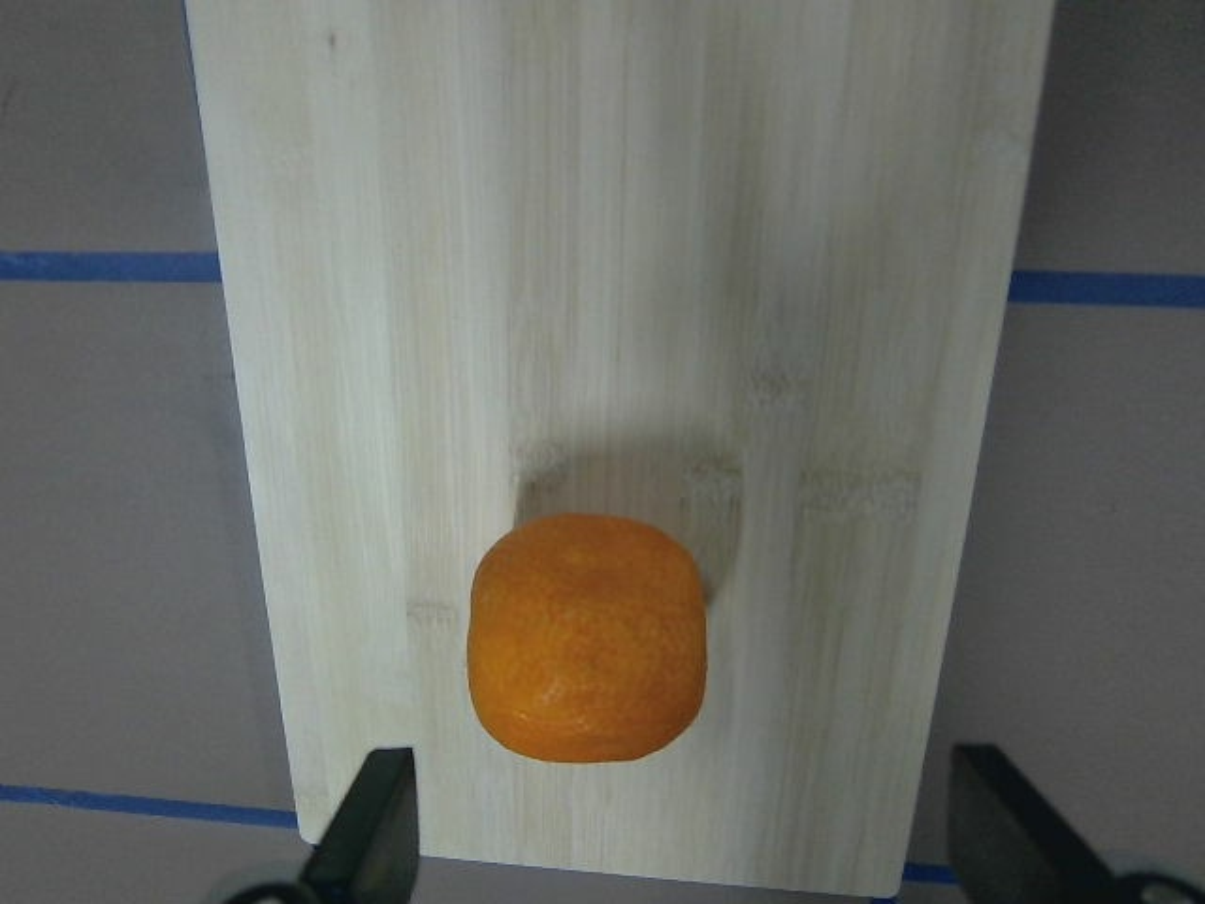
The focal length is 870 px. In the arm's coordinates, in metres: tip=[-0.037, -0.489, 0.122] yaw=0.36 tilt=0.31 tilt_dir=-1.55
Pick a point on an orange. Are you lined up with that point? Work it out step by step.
Orange: pixel (588, 622)
Where the gripper would land: (683, 563)
Gap right in the image ≈ -0.023 m
Gap up in the image ≈ -0.003 m
Image right, in the arm's axes = (cos(yaw), sin(yaw)) = (cos(0.36), sin(0.36)) = (0.936, 0.352)
Image up, in the arm's axes = (-sin(yaw), cos(yaw)) = (-0.352, 0.936)
Move = gap right · image right + gap up · image up = -0.023 · (0.936, 0.352) + (-0.003) · (-0.352, 0.936) = (-0.020, -0.011) m
New position = tip + move = (-0.037, -0.489) + (-0.020, -0.011) = (-0.057, -0.500) m
Length of the move = √((-0.020)² + (-0.011)²) = 0.023 m
Lined up (within 0.02 m)? 0.023 ≥ 0.02, so no
